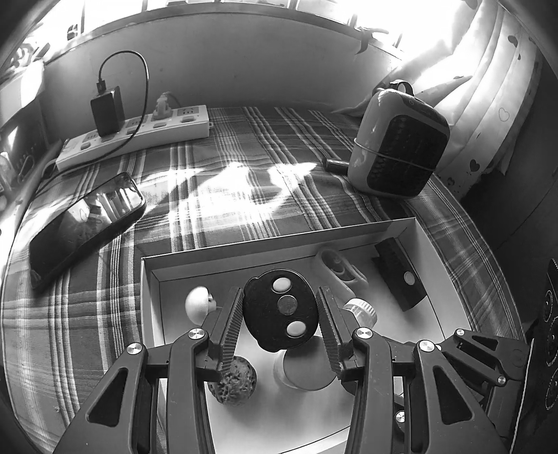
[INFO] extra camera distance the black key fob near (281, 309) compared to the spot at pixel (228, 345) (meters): 0.032
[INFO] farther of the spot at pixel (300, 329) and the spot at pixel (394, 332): spot at pixel (394, 332)
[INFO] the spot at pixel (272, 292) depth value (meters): 0.115
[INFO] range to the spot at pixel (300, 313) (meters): 0.109
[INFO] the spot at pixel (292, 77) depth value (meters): 0.350
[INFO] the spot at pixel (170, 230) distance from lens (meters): 0.172
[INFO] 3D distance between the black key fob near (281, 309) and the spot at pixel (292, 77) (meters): 0.437
